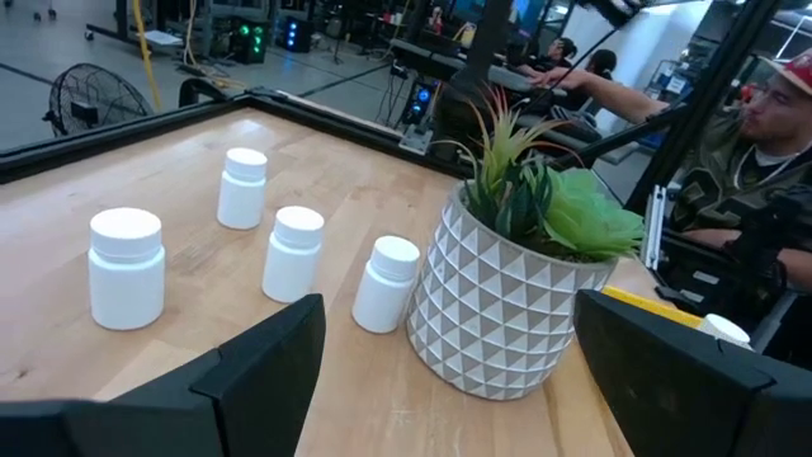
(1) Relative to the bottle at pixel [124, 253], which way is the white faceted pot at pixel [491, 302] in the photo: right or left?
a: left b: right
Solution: b
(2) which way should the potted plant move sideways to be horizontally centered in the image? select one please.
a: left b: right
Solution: a
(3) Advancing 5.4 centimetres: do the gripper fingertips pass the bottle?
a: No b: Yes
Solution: a
